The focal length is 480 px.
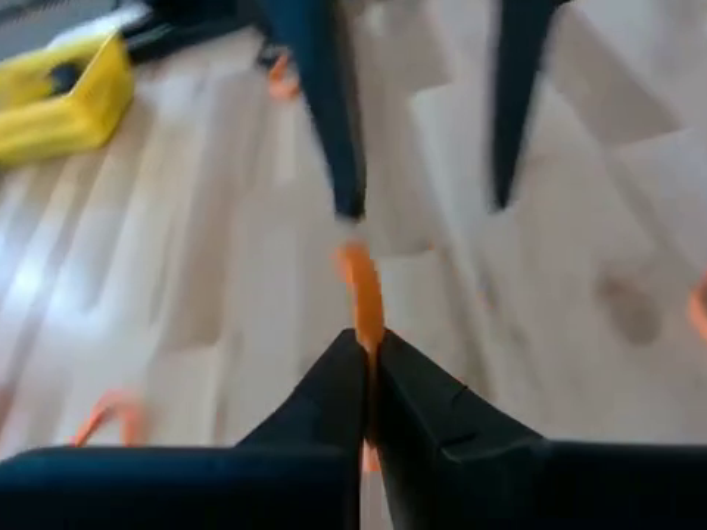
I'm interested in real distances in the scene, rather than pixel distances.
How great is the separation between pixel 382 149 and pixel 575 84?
0.413 feet

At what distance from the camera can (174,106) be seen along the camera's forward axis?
1.413 ft

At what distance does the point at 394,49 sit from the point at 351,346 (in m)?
0.352

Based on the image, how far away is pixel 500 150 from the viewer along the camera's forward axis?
0.106 meters

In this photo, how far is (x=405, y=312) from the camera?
238 mm

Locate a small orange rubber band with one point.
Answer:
(360, 292)

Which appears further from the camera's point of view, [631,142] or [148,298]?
[148,298]

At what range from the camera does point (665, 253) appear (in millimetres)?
222

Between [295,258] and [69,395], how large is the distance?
0.149m

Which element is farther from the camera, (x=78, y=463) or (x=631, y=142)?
(x=631, y=142)

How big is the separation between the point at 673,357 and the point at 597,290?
3.9 centimetres

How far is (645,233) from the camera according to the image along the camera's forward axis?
0.231m

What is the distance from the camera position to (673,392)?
7.36 inches

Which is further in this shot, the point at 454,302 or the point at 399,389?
the point at 454,302

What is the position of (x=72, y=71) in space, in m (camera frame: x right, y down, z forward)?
(-0.266, -0.183, 0.434)

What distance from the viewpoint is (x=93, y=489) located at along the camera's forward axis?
34 millimetres

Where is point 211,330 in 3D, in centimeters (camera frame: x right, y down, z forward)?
(-8.0, 3.7, 26.2)

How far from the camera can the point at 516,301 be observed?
227 mm
